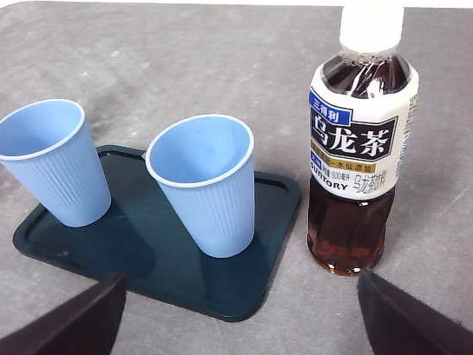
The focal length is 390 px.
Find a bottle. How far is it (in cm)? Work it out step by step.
Pixel: (364, 88)
Edges: (310, 132), (405, 146)
Span in the image = √((405 - 310)² + (146 - 132)²) = 96 px
True span ≈ 5.5 cm
Distance from the camera = focal length · true span / span in the image = 390 · 5.5 / 96 = 22.3 cm
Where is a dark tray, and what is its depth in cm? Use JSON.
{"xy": [141, 239], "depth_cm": 37.2}
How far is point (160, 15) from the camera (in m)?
0.714
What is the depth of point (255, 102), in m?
0.503
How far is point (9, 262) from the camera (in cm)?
38.0
